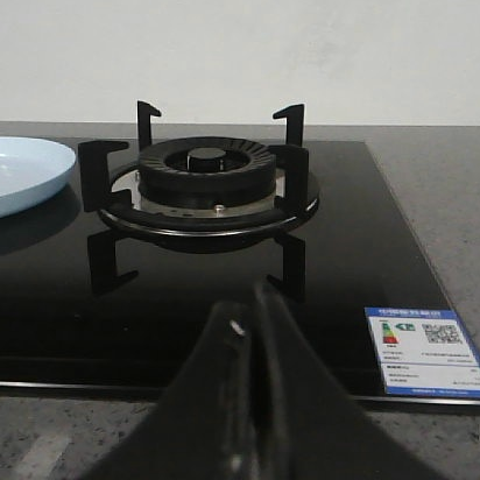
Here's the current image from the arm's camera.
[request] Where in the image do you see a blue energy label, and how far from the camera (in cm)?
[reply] <428, 353>, 26.3 cm
